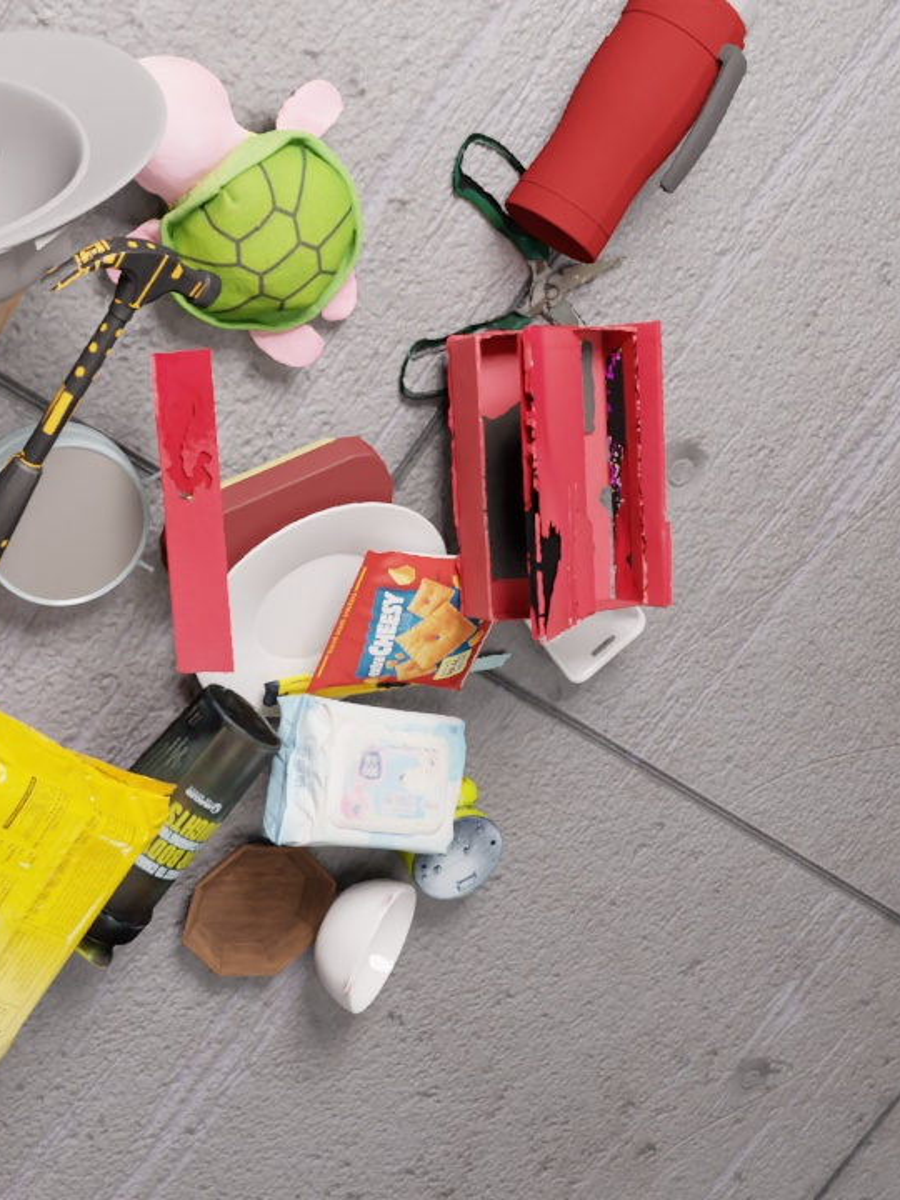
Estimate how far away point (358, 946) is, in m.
1.244
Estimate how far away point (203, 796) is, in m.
1.084
